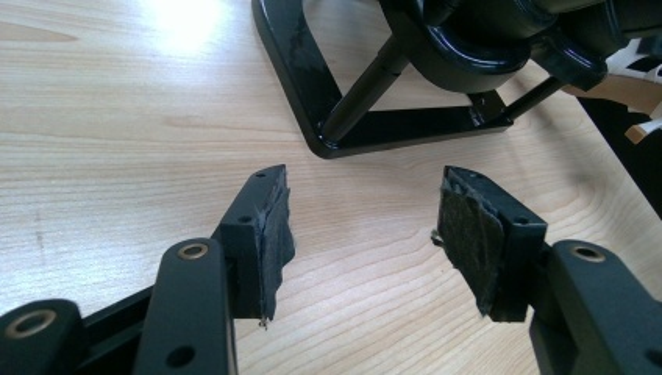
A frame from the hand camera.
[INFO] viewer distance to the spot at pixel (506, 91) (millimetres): 436
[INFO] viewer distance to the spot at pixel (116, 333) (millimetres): 61
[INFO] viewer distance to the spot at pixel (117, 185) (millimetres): 155
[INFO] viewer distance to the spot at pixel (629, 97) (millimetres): 387
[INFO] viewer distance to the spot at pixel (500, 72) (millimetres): 170
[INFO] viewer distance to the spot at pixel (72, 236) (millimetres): 137
